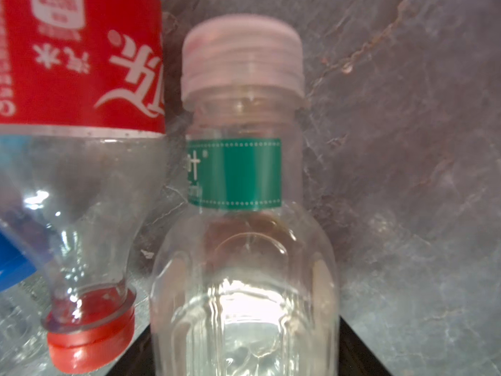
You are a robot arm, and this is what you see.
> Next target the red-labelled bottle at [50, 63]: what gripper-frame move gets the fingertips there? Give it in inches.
2 to the left / 3 up / 0 forward
